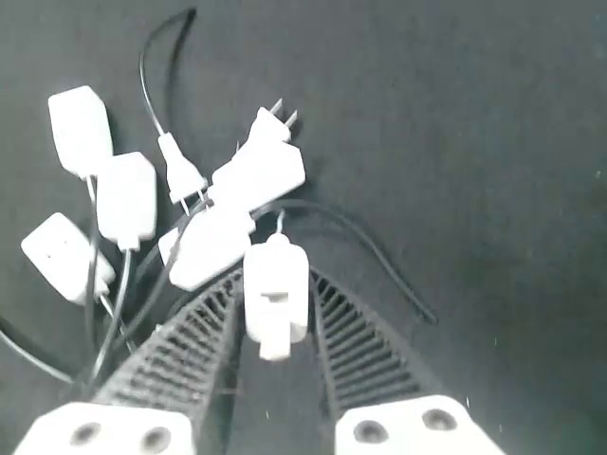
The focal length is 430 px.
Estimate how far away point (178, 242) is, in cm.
23.7
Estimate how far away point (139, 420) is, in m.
0.074
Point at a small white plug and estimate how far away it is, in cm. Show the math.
Location: (275, 264)
Opposite edges: (245, 296), (307, 296)
Size in the image = 307 - 245 = 62 px
True size ≈ 1.7 cm
Distance from the camera = focal length * true size / size in the image = 430 * 1.7 / 62 = 11.8 cm
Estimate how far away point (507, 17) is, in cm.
29.4
